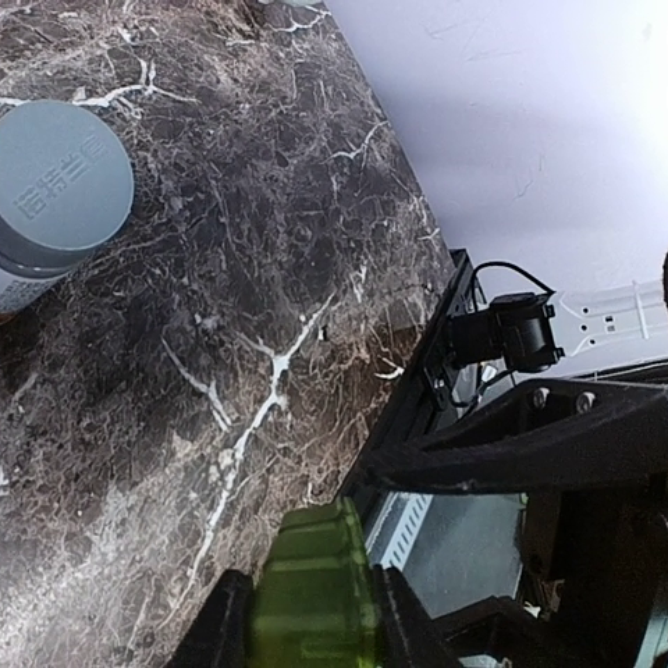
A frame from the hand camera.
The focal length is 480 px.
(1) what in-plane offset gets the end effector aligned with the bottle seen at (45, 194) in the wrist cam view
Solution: Approximately 7.5cm to the left and 7.6cm up.
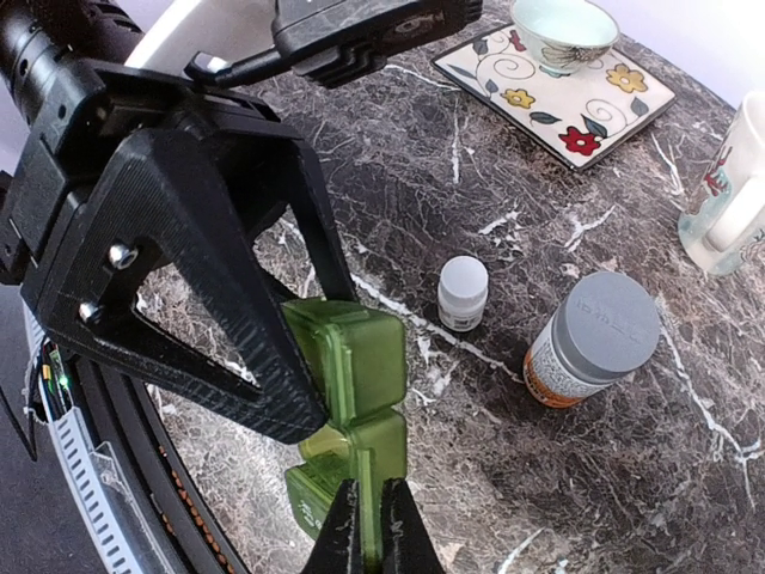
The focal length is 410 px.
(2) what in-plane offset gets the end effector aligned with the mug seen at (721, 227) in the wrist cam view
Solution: Approximately 21.3cm to the right and 4.1cm up.
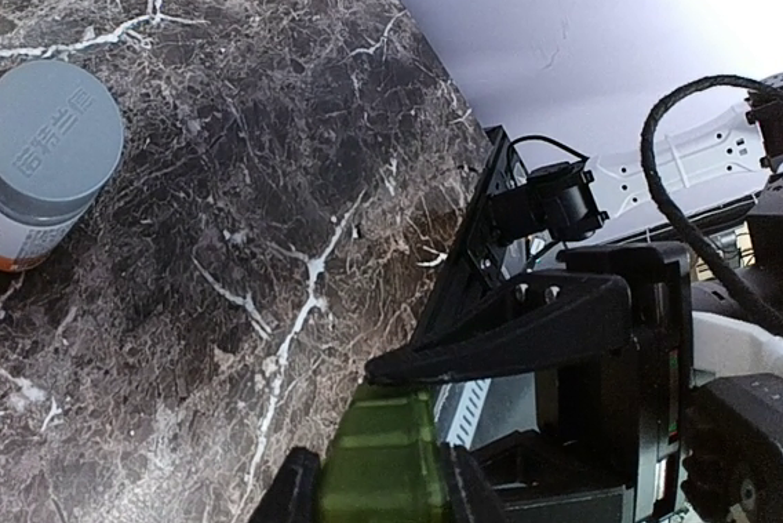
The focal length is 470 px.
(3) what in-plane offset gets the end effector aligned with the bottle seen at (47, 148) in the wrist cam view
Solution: Approximately 10.3cm to the left and 5.6cm up.
